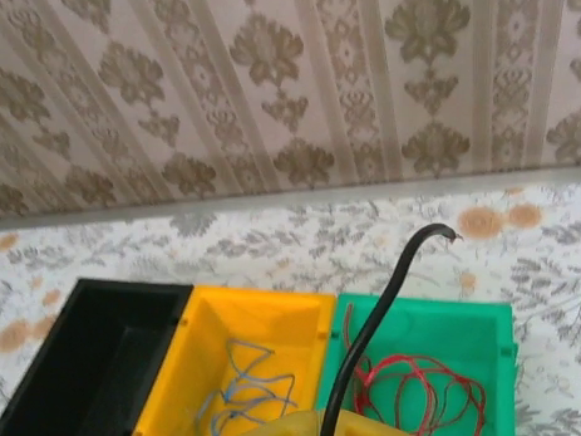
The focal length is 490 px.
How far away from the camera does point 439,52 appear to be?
427 mm

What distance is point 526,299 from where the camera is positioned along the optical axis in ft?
1.298

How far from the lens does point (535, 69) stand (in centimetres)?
42.4

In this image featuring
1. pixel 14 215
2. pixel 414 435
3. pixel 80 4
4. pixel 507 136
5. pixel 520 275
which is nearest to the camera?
pixel 414 435

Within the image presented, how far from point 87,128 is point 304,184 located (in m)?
0.249

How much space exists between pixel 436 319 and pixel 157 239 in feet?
1.136

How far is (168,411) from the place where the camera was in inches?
13.74

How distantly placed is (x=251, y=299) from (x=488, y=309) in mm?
173

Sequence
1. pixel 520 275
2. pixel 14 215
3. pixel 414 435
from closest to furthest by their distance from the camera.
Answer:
pixel 414 435 → pixel 520 275 → pixel 14 215

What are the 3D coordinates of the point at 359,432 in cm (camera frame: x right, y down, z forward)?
(1.1, 3.5, 7.8)

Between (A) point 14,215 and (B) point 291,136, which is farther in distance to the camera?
(A) point 14,215

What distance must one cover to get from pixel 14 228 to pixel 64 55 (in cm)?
29.3

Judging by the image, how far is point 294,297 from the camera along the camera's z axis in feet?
1.205

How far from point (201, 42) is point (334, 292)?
0.258m

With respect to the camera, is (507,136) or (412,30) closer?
(412,30)

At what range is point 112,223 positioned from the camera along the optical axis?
609 mm

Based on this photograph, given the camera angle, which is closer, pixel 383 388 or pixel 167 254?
pixel 383 388

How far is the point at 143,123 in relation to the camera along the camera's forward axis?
539mm

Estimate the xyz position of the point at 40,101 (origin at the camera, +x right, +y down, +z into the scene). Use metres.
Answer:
(-0.265, -0.123, 0.537)

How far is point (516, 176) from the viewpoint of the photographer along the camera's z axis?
0.497m

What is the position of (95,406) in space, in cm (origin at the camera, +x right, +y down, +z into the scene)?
(-17.6, 17.0, 43.9)

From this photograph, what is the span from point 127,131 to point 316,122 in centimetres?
21.1

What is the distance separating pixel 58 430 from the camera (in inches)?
15.96
